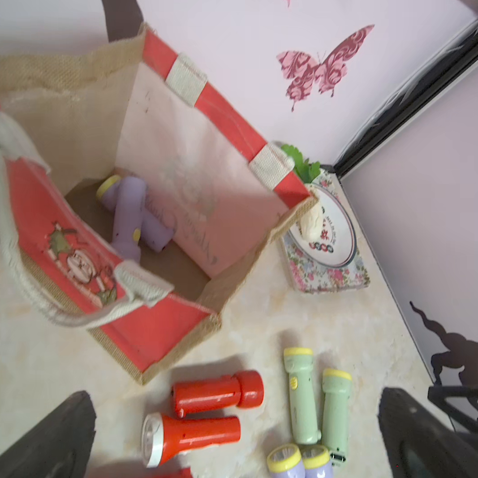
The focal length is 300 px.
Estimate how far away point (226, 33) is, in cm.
45.2
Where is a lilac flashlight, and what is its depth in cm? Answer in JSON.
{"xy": [286, 467], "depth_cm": 38.2}
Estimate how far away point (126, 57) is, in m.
0.30
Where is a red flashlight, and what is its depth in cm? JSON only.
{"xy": [199, 396], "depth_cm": 37.5}
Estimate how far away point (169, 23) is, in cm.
41.0
